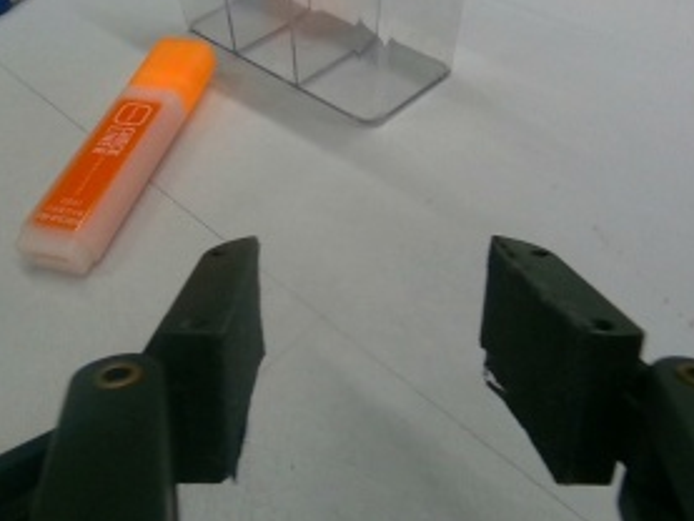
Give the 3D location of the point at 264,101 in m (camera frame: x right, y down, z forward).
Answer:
(-0.036, -0.068, 0.231)

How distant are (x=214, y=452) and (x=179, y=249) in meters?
0.116

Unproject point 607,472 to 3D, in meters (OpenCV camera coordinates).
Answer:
(0.036, 0.030, 0.078)

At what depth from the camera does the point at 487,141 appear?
0.214 metres

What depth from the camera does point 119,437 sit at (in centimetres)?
5.8

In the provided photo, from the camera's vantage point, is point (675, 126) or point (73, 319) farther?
point (675, 126)

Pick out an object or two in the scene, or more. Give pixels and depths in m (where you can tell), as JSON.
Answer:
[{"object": "clear divided box", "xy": [326, 18]}, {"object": "orange highlighter", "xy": [116, 151], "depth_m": 0.186}]

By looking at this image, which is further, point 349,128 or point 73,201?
point 349,128

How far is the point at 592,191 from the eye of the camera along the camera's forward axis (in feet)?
0.647

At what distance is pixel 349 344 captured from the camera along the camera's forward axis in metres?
0.159

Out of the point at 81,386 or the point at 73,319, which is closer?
the point at 81,386

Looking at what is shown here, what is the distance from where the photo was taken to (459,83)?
0.239 m

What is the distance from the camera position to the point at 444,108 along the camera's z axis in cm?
22.7

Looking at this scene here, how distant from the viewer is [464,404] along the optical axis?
0.484 feet

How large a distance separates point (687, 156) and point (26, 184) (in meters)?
0.251

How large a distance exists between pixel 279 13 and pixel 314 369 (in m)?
0.143

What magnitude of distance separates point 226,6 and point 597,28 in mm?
178

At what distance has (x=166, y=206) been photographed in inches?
7.59
